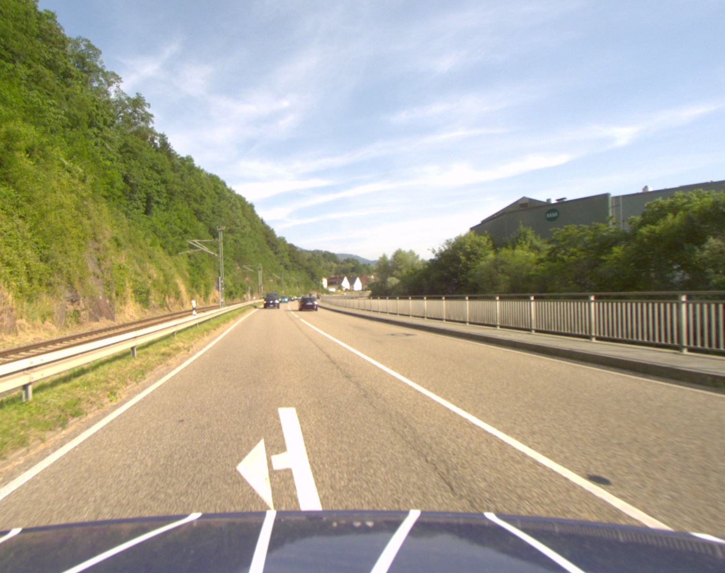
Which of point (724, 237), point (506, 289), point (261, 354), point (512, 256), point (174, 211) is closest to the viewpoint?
point (261, 354)

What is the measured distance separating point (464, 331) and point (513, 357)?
15.7ft

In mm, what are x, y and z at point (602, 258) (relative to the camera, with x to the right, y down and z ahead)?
(22942, -2666, 49074)

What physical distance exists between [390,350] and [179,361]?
597cm

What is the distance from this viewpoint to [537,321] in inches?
552

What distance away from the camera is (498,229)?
3300 inches

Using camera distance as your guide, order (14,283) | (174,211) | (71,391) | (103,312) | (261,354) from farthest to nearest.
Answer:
(174,211) → (103,312) → (14,283) → (261,354) → (71,391)

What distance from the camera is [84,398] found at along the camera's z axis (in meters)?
5.60

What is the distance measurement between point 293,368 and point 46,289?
683 inches

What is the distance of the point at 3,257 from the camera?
15.8 meters

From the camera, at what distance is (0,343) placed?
14.3 m

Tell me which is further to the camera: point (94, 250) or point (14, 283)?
point (94, 250)

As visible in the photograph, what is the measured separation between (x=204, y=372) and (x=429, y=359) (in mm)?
5402

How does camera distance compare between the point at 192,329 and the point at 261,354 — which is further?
the point at 192,329

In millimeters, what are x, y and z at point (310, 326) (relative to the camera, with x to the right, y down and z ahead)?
(-2836, 2032, 21450)

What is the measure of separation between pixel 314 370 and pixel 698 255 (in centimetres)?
3336

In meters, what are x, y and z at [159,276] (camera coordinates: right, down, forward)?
(-22.92, -1.11, 43.84)

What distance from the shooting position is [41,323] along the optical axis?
17.9m

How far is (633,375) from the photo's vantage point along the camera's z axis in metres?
8.86

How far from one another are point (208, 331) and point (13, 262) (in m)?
9.68

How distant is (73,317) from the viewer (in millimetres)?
21863

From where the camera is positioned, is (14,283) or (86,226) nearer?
(14,283)

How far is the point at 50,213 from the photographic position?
20076mm
